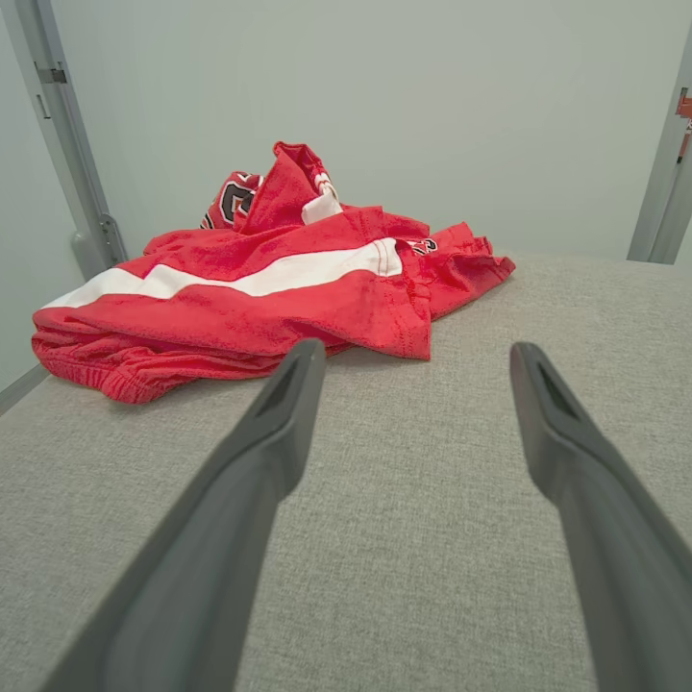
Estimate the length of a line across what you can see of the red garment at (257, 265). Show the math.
Real span ≈ 32.7 cm
Endpoints: (65, 295), (471, 233)
Span in pixels = √((471 − 65)² + (295 − 233)²) = 411 px
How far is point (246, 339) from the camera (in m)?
0.273
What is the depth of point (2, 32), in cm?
63.0
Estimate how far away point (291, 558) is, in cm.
20.1
